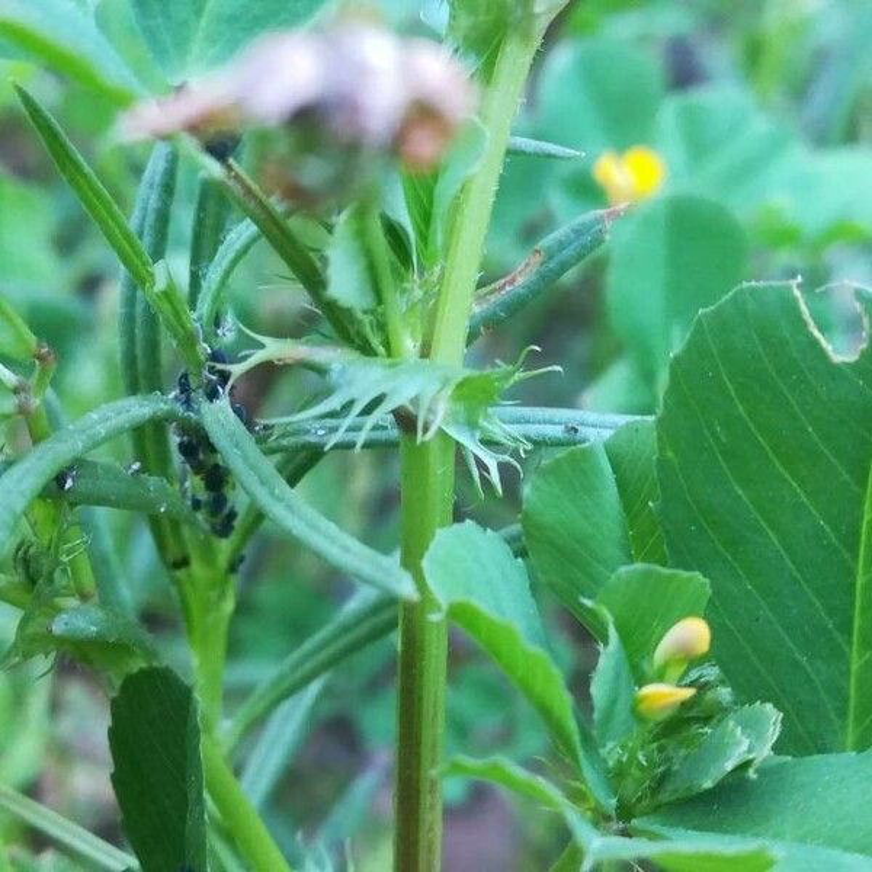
Q1. For this image, determine the depth of the broad green leaf at (776, 507). Give it in inches.
A1. It's about 5.5 inches away.

Q2. In the actual world, the broad green leaf at (776, 507) is how far from the narrow pointed leaf at (509, 632) (inches)?
A2. That's roughly 1.1 inches.

Q3. Let me know the depth of the vertical plant stem at (441, 491). Give it in inches.
A3. It's roughly 5.5 inches from the lens.

Q4. Range to the narrow pointed leaf at (509, 632) (inches)?
A4. The camera is 4.7 inches from the narrow pointed leaf at (509, 632).

Q5. Depth of the serrated leaf at (404, 394) from the viewer (inches)?
A5. That's 5.0 inches.

Q6. Distance from camera to the point at (215, 397): does it exceed 14 inches? Answer yes or no.
A6. no

Q7. How far back from the lens is the point at (598, 483) (inches)?
A7. Looks like 5.7 inches.

Q8. What is the distance between the camera and the point at (566, 521) (inches)?
A8. About 5.6 inches.

